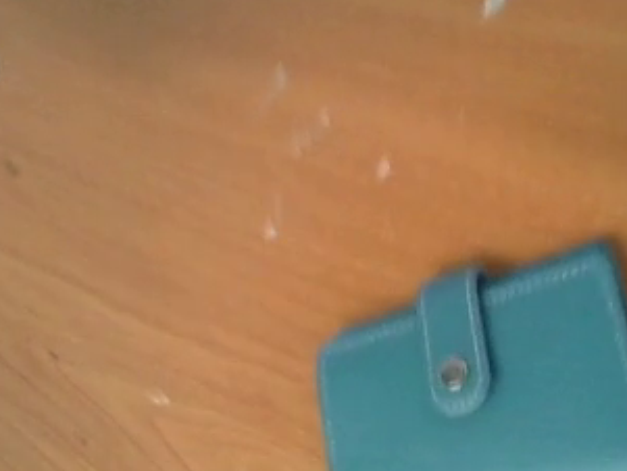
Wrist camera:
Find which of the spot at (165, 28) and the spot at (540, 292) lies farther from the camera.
The spot at (165, 28)
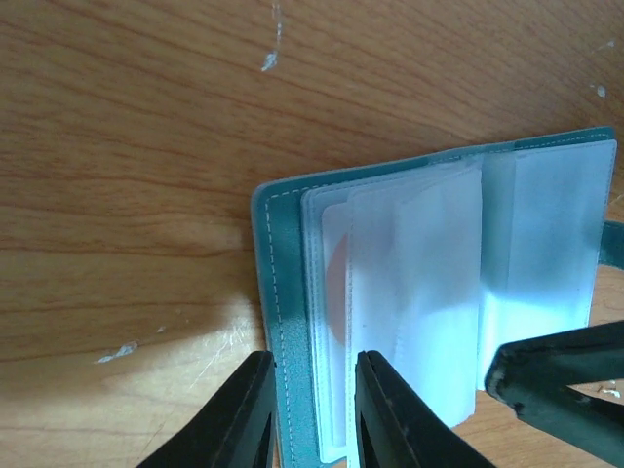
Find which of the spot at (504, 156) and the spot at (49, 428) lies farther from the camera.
The spot at (504, 156)
